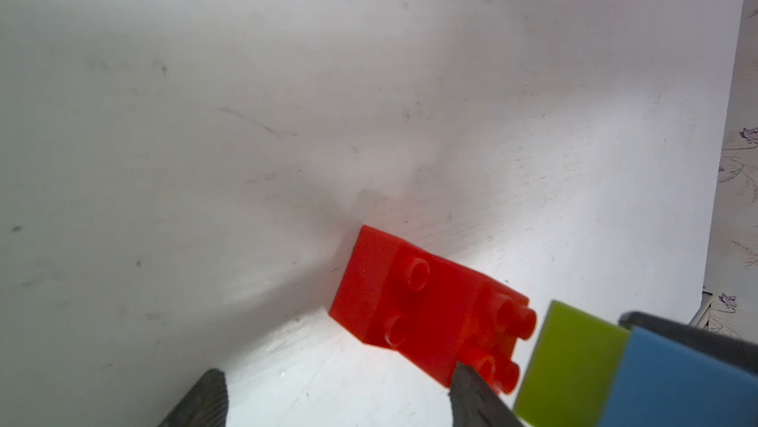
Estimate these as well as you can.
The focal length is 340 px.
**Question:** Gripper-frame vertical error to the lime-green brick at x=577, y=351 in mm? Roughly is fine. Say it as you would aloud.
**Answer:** Up eight millimetres

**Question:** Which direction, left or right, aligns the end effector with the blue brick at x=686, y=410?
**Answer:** Right

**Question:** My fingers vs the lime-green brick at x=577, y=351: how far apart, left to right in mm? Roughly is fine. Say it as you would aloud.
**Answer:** Right sixty-six millimetres

